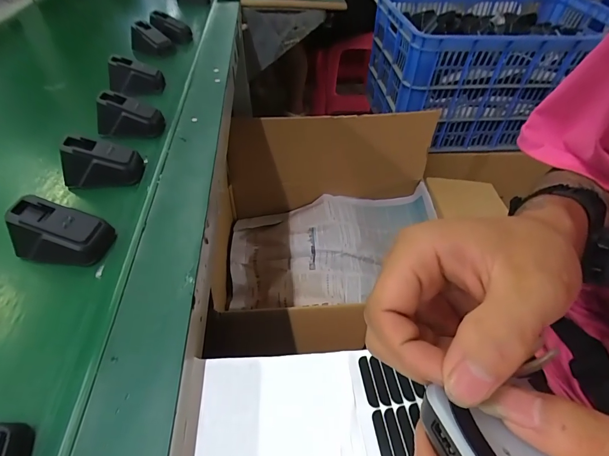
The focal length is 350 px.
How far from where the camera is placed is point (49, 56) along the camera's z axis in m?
0.861

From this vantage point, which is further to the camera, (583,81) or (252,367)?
(583,81)

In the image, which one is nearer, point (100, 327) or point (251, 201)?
point (100, 327)

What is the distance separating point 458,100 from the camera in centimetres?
84.1

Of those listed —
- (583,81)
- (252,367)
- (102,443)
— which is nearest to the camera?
(102,443)

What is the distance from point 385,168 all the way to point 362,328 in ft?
1.356

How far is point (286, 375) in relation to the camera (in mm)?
259

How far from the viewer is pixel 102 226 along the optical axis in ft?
0.948

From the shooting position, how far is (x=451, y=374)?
13.6 cm

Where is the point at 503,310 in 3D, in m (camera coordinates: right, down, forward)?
(0.078, 0.032, 0.135)

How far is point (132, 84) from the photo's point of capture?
48.1 cm

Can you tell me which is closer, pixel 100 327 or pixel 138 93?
pixel 100 327

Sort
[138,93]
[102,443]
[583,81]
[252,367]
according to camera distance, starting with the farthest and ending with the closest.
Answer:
1. [138,93]
2. [583,81]
3. [252,367]
4. [102,443]

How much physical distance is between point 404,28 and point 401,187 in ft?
1.224

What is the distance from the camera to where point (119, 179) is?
1.142ft

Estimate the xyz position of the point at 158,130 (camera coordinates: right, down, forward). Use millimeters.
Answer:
(-177, -119, 421)

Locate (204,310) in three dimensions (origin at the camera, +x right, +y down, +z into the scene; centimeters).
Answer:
(-8.1, 6.7, 28.2)

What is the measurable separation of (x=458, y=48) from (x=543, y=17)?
0.464 metres

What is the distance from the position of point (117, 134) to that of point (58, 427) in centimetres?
31.0

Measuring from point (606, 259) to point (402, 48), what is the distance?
2.456 feet

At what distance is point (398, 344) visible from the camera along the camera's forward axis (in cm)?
14.8

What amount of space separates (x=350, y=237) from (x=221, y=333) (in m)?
0.368

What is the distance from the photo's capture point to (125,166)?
0.342 meters
